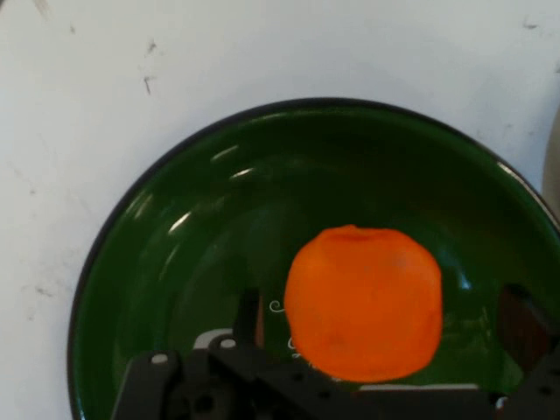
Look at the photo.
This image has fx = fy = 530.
whats closer to the camera the green plate located at (x=210, y=219) or the orange fruit located at (x=364, y=302)
Answer:
The nearer one is the orange fruit.
Which would the camera see as farther away: point (x=369, y=367) or point (x=187, y=33)?
Answer:
Point (x=187, y=33) is the farther one.
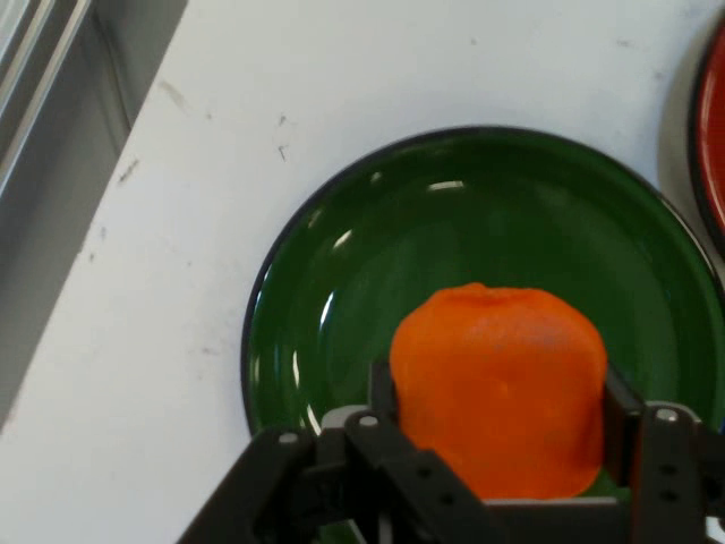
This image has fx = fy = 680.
whats closer to the camera point (x=655, y=321) or the white table located at (x=227, y=136)
Answer:
The nearer one is point (x=655, y=321).
Which would the camera see as farther away: point (x=48, y=477) or the small round orange fruit located at (x=499, y=384)?
Answer:
Point (x=48, y=477) is the farther one.
